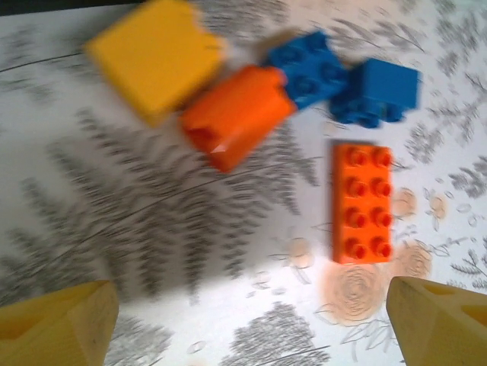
If the two objects switched spots, which would shift left in the camera's view, the smooth yellow brick at (156, 57) or the chunkier red-orange brick at (237, 114)?
The chunkier red-orange brick
After turning the picture upside down, would the flat red-orange brick at (363, 201) end up nearer the top edge than the smooth yellow brick at (156, 57)?
Yes
Sliding the smooth yellow brick at (156, 57) straight sideways in the image until it meets the glossy blue brick at (308, 68), which direction would it travel: left or right?
Right
Camera's view: is leftward or rightward the way to push the flat red-orange brick at (363, 201) so it ends up touching the chunkier red-orange brick at (237, 114)?
Leftward
